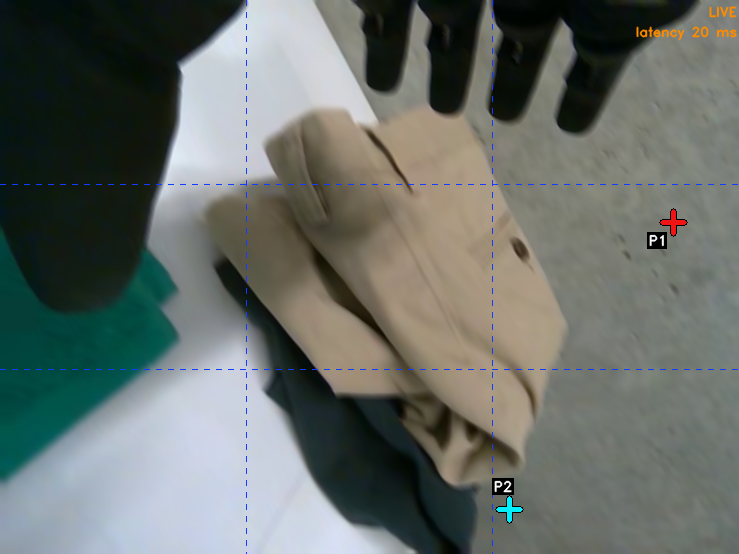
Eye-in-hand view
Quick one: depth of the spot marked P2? Its depth is about 81.0 cm.
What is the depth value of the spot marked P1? Close to 54.9 cm.
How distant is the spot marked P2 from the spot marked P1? Around 56.4 cm, point to point.
